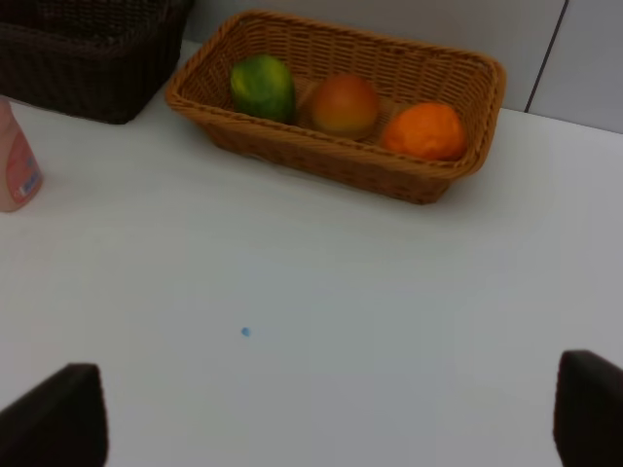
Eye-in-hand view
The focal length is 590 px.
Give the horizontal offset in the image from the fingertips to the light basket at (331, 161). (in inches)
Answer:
0.9 in to the right
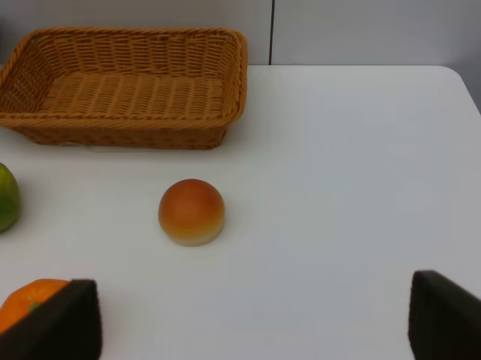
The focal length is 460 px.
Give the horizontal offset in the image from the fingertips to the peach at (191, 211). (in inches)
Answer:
1.6 in to the left
